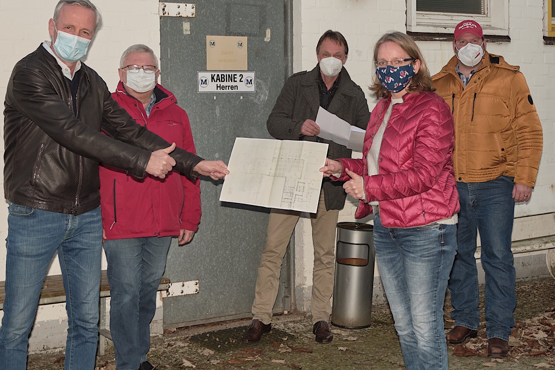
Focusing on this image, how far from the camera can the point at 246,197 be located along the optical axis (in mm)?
5044

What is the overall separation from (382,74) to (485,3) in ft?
16.9

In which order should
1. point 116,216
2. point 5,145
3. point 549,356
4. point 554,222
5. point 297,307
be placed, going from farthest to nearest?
point 554,222
point 297,307
point 549,356
point 116,216
point 5,145

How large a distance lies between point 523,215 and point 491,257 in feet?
7.97

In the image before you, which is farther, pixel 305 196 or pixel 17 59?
pixel 17 59

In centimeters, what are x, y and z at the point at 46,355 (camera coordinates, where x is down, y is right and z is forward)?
(130, -176, 654)

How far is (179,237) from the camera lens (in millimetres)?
6018

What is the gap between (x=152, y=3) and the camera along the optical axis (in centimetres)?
690

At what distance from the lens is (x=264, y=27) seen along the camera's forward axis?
758 centimetres

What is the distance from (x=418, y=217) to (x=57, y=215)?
1846mm

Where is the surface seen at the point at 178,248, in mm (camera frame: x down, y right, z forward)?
(540, -840, 7283)

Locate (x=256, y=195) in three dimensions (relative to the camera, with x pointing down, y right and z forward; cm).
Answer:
(6, -12, 500)

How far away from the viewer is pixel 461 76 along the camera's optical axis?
660 cm

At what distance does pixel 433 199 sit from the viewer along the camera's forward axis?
445 centimetres

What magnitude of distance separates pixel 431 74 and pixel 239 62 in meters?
2.24

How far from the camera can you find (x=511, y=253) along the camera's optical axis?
6.71 metres

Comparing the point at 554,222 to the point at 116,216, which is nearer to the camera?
the point at 116,216

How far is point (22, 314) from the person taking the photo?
437cm

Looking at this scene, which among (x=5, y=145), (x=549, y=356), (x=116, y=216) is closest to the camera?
(x=5, y=145)

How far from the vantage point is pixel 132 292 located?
5571 mm

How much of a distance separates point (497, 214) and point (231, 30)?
2.72 metres

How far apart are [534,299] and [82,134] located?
559 cm
